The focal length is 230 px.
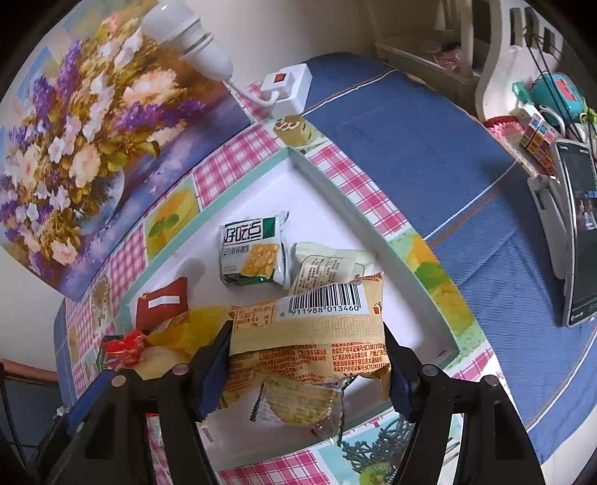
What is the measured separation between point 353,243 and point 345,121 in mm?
160

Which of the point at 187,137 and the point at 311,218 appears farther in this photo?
the point at 187,137

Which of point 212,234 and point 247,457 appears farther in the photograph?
point 212,234

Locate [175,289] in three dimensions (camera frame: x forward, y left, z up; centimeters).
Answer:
(21.8, 13.6, -2.8)

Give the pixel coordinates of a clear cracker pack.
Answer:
(298, 402)

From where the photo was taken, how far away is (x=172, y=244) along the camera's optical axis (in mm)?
226

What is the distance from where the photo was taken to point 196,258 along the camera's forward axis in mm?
238

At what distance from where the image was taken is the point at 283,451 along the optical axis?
13.2 cm

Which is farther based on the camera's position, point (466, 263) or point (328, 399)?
point (466, 263)

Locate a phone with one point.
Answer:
(578, 238)

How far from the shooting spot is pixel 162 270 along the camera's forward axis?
9.44 inches

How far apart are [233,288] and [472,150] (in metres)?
0.287

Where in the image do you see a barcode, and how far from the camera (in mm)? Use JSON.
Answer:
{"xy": [326, 298], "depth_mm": 98}

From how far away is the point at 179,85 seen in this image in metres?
0.202

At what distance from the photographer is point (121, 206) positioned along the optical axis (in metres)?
0.286

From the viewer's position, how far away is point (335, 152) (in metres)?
0.222

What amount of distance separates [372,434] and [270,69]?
1.744 feet

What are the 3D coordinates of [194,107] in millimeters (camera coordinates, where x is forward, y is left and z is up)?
(235, 147, 212)

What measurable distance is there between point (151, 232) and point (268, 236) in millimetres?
233

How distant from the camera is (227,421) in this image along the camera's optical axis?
173 millimetres
